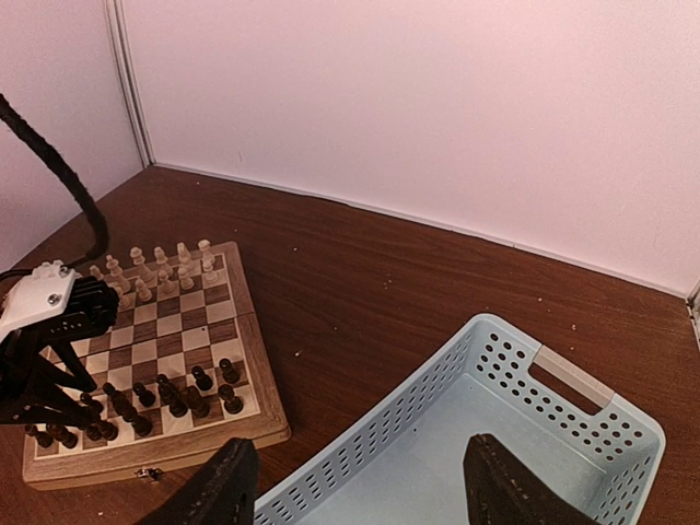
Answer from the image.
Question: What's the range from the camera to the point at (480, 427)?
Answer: 0.312 m

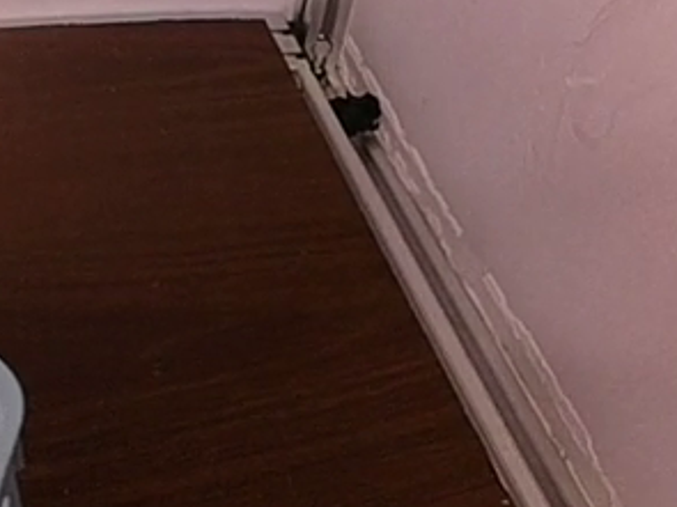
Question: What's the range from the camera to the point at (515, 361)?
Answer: 0.363 m

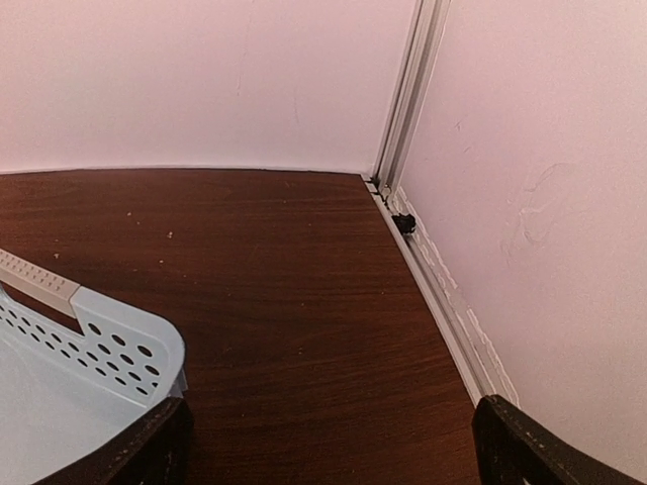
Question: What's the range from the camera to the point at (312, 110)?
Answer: 0.416 m

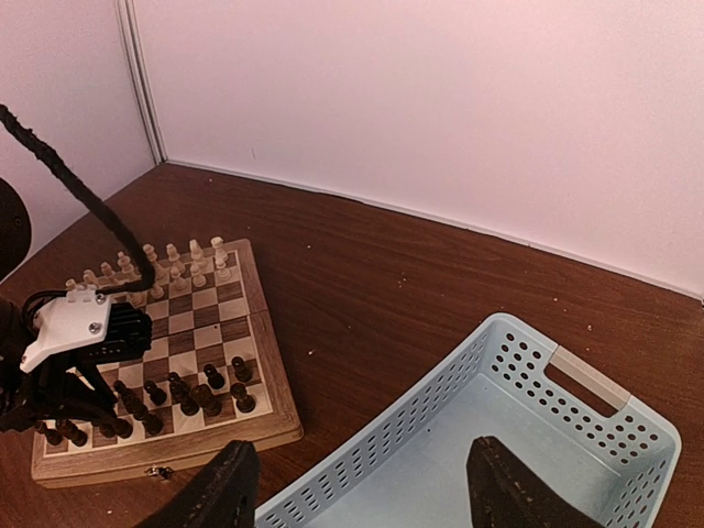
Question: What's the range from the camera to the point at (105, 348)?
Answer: 0.190 m

